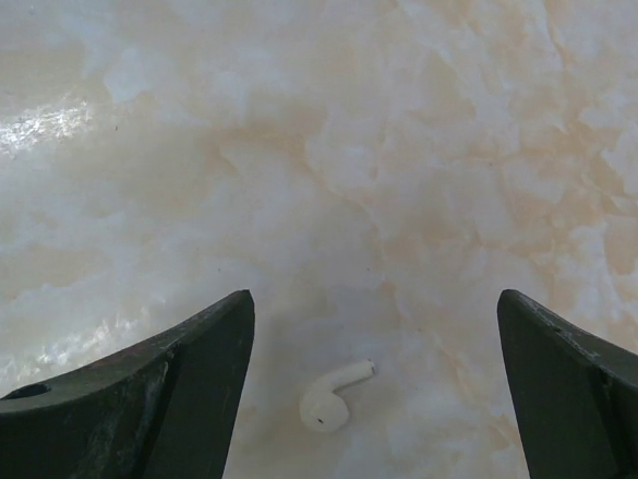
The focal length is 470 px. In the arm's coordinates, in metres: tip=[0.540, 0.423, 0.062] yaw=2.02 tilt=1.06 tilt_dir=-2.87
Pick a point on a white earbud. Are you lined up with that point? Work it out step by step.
White earbud: at (322, 406)
Going straight down, the gripper lands at: (350, 302)
Gap right in the picture ≈ -0.009 m
Gap up in the picture ≈ -0.038 m
Picture right, in the arm's axes = (cos(yaw), sin(yaw)) = (cos(2.02), sin(2.02)) = (-0.434, 0.901)
Picture up, in the arm's axes = (-sin(yaw), cos(yaw)) = (-0.901, -0.434)
Move = gap right * picture right + gap up * picture up = -0.009 * (-0.434, 0.901) + (-0.038) * (-0.901, -0.434) = (0.038, 0.008) m
New position = tip + move = (0.540, 0.423) + (0.038, 0.008) = (0.578, 0.431) m
Distance to move = sqrt(0.038^2 + 0.008^2) = 0.039 m
Lined up (within 0.02 m)? 0.039 >= 0.02, so no
